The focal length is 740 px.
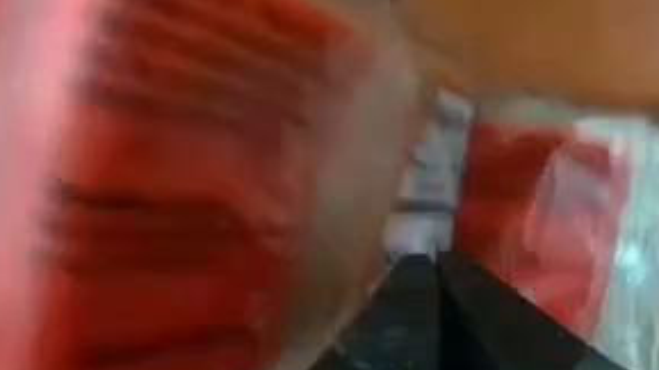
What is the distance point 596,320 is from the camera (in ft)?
0.451

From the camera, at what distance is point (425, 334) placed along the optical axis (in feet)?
0.254

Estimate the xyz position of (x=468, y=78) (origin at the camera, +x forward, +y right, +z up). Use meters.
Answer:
(0.141, 0.027, 0.020)

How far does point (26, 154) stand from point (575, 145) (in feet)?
0.331

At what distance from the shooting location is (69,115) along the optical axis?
0.254 feet

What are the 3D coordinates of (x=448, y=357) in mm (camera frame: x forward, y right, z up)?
(88, 14, -20)

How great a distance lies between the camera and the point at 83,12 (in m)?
0.077

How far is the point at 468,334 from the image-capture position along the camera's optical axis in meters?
0.081

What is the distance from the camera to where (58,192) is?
0.254 feet

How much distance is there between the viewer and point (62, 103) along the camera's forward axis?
0.077m

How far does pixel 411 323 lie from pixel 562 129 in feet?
0.248

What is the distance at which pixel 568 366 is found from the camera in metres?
0.069

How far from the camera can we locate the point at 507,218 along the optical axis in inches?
5.56

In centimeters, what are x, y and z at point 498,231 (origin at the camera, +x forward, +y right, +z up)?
(14.1, 3.2, -0.9)
